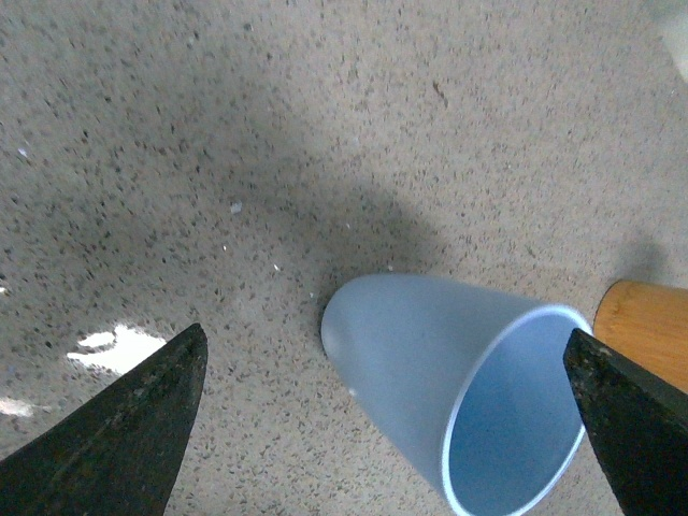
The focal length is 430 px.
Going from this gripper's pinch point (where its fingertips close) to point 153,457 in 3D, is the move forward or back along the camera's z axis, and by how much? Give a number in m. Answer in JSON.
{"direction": "back", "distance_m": 0.022}

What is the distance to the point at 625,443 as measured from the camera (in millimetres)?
82

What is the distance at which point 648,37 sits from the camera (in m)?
0.353

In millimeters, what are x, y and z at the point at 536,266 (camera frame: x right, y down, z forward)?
(136, 1, 300)

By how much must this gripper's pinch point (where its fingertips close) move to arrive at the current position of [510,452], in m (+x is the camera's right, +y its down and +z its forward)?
(0.051, 0.047, 0.052)

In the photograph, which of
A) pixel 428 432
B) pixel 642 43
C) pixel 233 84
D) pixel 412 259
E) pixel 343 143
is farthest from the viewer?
pixel 642 43

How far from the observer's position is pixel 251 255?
19.1cm

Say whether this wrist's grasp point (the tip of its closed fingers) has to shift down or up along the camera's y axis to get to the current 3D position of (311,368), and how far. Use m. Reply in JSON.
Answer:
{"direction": "down", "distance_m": 0.030}

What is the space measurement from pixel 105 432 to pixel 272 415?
5.78 inches

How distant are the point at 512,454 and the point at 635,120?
331 millimetres

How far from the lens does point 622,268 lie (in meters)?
0.366

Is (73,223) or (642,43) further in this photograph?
(642,43)

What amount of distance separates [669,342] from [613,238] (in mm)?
94

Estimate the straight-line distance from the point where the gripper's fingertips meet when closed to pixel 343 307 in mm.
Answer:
86

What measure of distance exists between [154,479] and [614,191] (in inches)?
15.08

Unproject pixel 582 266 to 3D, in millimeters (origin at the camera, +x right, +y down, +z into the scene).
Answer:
(185, 1, 331)

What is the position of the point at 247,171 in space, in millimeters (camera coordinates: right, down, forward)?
(-41, -40, 186)

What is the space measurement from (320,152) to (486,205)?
119 millimetres

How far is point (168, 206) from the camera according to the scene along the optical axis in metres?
0.171

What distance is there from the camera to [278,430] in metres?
0.209

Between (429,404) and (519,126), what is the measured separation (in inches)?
8.83

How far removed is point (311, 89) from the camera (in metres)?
0.197

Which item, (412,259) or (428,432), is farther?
(412,259)

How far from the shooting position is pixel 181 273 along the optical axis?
176 mm

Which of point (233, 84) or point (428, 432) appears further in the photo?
point (233, 84)

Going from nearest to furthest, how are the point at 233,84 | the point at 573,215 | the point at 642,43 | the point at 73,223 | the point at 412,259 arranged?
the point at 73,223, the point at 233,84, the point at 412,259, the point at 573,215, the point at 642,43

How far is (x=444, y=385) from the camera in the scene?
0.368 feet
